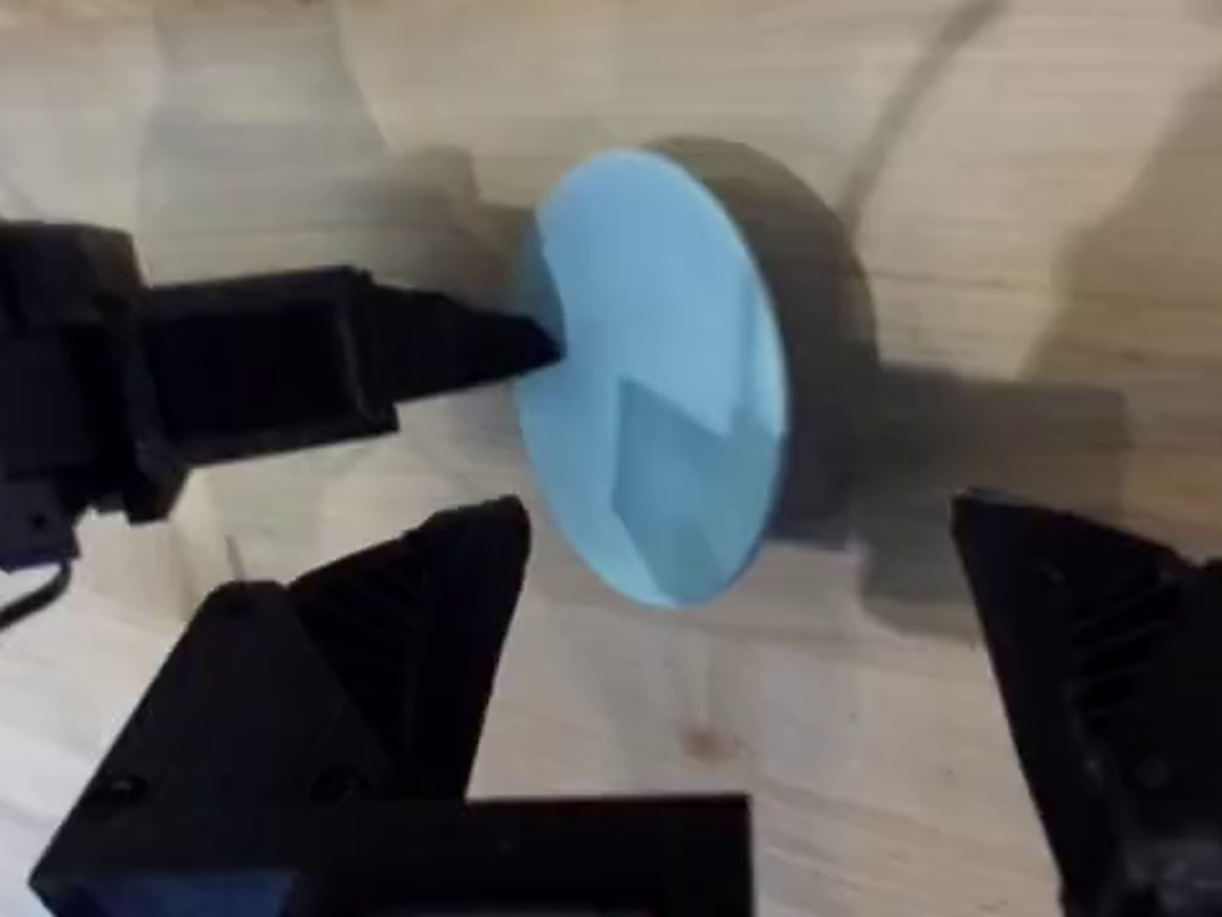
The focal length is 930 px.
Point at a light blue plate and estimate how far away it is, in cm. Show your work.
Position in the image: (653, 419)
Opposite edges: (636, 155), (667, 604)
Span in pixels = sqrt((667 - 636)^2 + (604 - 155)^2) = 450 px
Real span: about 11.5 cm
Distance = focal length * real span / span in pixels = 930 * 11.5 / 450 = 23.8 cm
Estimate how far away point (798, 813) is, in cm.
28.6
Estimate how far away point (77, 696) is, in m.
0.437
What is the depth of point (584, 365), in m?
0.256
